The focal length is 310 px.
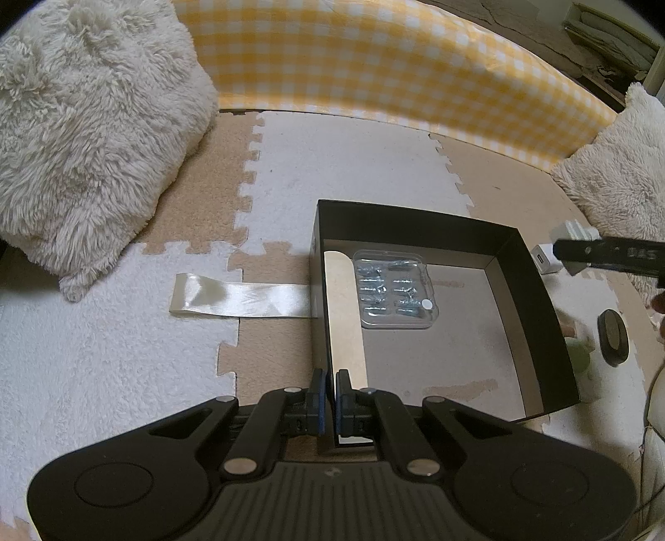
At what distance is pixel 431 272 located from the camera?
0.29 meters

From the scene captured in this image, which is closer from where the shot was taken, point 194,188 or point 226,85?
point 194,188

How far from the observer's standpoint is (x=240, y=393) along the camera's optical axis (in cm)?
21.2

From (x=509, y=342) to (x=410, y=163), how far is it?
0.28 metres

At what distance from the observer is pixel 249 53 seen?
0.33 meters

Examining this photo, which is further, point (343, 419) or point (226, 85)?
point (226, 85)

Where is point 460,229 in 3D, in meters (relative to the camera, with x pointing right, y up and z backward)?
(0.119, 0.067, -0.260)

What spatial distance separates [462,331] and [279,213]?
0.21 metres

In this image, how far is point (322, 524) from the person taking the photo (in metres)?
0.04

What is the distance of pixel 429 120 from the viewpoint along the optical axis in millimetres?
458

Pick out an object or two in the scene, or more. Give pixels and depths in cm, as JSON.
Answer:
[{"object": "white cube plug", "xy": [545, 258], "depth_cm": 32.4}, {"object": "shiny white ribbon", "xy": [241, 300], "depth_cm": 24.8}, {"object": "yellow checked bumper", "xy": [374, 71], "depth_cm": 36.5}, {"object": "black open box", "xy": [536, 291], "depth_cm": 23.4}]

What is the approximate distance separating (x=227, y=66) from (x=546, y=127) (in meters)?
0.57

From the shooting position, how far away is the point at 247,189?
1.046 feet

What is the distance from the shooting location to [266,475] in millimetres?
58

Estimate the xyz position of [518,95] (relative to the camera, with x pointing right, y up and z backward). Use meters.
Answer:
(0.316, 0.347, -0.362)

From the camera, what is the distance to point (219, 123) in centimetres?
38.9

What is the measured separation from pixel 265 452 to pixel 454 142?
57.0cm

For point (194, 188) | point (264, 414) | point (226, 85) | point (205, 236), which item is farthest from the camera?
point (226, 85)
